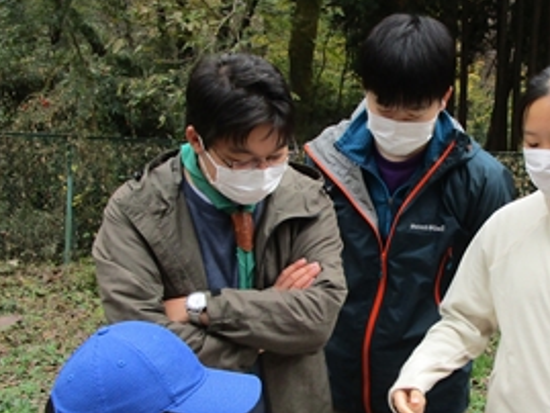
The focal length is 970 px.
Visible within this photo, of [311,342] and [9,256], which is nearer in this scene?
[311,342]

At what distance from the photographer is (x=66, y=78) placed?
1077 cm

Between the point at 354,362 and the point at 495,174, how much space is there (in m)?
0.70

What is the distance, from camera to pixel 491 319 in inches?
98.9

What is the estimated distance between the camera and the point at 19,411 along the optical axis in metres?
6.00

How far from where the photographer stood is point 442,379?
103 inches

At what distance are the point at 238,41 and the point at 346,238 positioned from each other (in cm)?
547

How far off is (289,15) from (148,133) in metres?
2.12

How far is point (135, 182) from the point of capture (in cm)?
260

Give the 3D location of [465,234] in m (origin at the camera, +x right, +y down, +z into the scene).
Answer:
(0.56, 0.08, 2.81)

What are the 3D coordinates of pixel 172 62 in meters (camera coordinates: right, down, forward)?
(-0.88, -1.27, 8.85)

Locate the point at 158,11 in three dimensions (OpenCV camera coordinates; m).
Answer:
(-0.97, -1.66, 8.57)

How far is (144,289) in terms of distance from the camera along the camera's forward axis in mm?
2468

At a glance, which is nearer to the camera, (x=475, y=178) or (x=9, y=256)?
(x=475, y=178)

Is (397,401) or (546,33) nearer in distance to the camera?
(397,401)

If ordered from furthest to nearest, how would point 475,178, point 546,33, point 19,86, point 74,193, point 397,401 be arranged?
point 546,33 → point 19,86 → point 74,193 → point 475,178 → point 397,401

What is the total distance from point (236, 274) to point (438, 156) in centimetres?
68

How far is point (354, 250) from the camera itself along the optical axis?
9.26ft

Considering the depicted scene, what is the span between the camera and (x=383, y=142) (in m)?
2.77

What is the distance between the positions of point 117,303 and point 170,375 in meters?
0.61

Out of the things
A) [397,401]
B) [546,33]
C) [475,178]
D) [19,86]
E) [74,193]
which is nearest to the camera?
[397,401]

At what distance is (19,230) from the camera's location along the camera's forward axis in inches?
394

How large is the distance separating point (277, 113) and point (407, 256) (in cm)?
62
